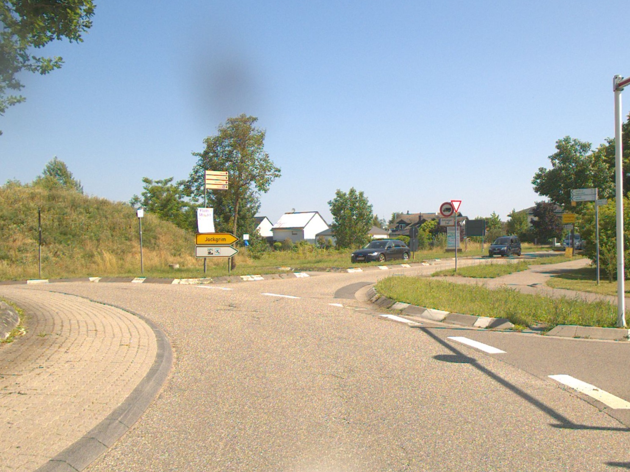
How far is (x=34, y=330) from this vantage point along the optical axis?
9883 millimetres

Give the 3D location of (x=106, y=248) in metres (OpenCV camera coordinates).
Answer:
(-11.17, 0.63, 37.27)

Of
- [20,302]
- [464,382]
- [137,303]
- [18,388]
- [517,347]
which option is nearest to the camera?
[18,388]

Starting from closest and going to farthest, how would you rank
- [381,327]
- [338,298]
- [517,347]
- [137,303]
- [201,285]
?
[517,347] → [381,327] → [137,303] → [338,298] → [201,285]

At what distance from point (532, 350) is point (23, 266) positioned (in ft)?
97.7

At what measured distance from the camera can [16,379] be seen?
6.90 meters

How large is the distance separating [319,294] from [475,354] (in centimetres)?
978

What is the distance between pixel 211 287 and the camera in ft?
65.4

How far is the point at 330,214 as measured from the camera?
6291 centimetres

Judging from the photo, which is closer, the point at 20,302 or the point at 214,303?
the point at 20,302

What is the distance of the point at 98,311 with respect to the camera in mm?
12626

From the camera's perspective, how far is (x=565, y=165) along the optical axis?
2023 inches

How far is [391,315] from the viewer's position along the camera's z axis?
13.0 metres

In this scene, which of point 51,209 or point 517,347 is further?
point 51,209

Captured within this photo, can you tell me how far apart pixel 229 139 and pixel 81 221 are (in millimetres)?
16203

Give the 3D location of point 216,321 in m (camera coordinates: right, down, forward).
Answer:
(-1.74, 1.44, 12.19)

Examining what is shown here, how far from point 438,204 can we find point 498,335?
1755cm

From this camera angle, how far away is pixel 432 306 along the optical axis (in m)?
13.4

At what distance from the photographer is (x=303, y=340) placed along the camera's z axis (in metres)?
10.1

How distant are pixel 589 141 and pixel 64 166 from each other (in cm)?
5815

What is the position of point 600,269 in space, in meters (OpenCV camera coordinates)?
(11.69, 1.32, 27.38)

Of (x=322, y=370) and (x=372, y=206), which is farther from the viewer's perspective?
(x=372, y=206)

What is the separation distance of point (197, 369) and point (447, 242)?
2309 inches
